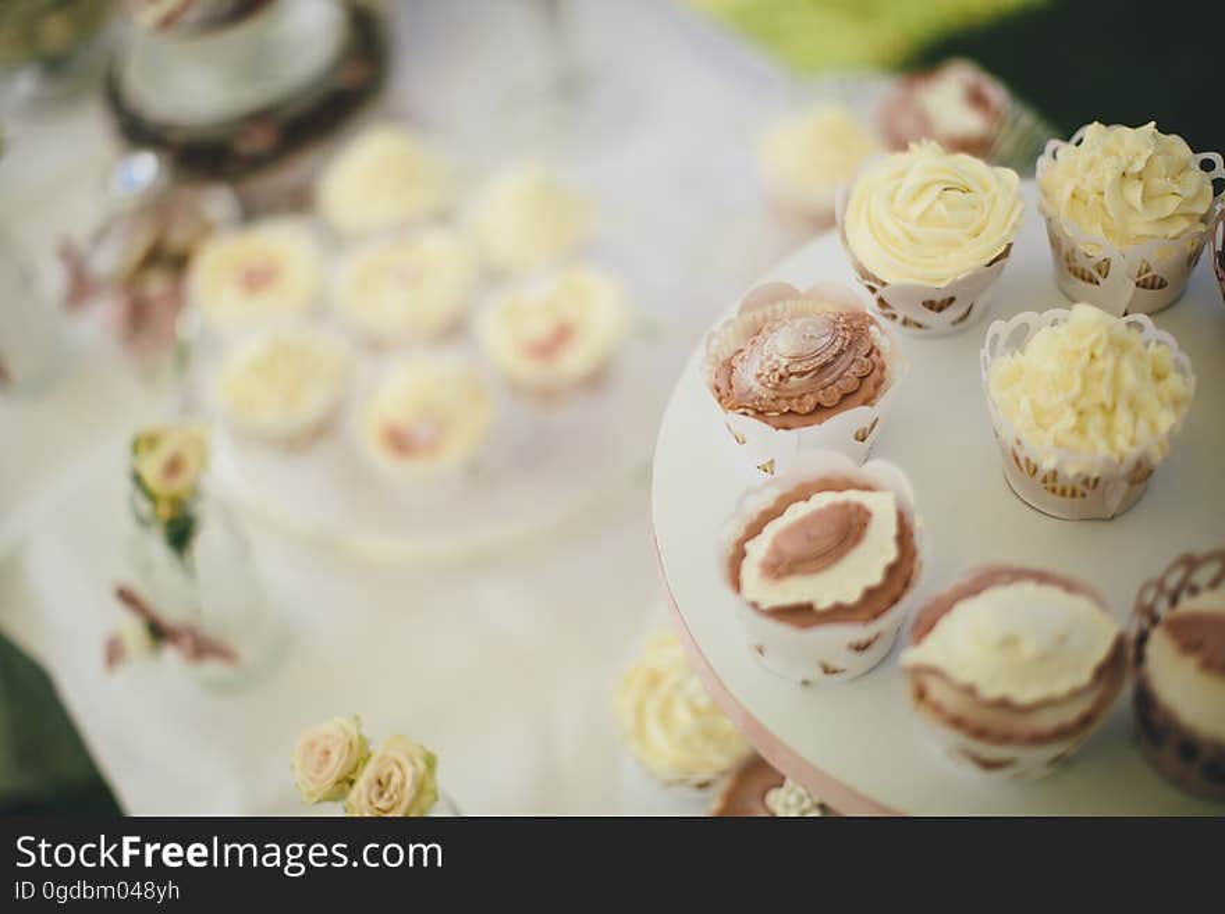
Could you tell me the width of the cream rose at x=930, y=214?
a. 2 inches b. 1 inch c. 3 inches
c. 3 inches
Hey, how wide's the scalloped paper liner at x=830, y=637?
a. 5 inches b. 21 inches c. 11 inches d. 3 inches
d. 3 inches
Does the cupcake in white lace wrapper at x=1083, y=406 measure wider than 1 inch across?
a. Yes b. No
a. Yes
